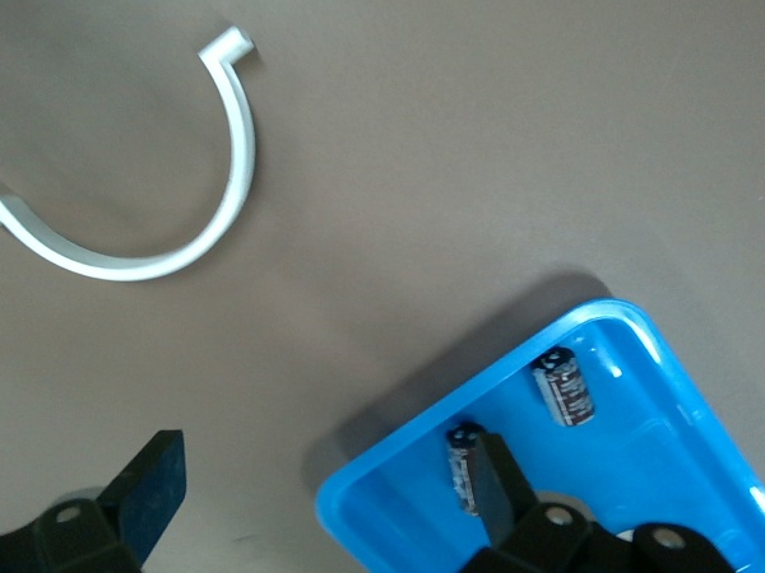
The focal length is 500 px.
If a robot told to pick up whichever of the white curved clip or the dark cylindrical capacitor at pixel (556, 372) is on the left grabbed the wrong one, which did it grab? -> The dark cylindrical capacitor.
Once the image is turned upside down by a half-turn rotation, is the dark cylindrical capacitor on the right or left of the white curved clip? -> Left.
